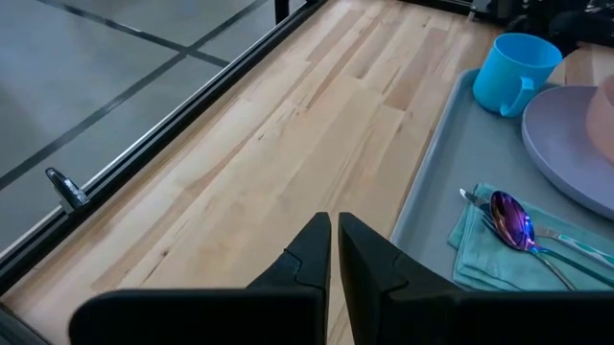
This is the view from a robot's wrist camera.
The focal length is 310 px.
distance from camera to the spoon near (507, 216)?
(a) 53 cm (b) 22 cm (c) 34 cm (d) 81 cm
(c) 34 cm
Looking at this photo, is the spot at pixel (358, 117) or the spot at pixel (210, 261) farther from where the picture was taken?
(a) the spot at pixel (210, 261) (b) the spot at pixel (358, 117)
(b) the spot at pixel (358, 117)
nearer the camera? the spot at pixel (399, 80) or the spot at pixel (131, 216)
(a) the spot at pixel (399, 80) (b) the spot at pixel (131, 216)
(b) the spot at pixel (131, 216)
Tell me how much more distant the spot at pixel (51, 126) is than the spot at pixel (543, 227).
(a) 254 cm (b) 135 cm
(b) 135 cm
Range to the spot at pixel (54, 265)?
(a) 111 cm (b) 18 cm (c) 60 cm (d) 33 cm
(d) 33 cm
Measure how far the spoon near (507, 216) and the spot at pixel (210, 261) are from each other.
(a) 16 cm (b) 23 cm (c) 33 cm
(c) 33 cm
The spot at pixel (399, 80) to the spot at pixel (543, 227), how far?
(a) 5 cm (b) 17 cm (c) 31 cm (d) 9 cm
(c) 31 cm
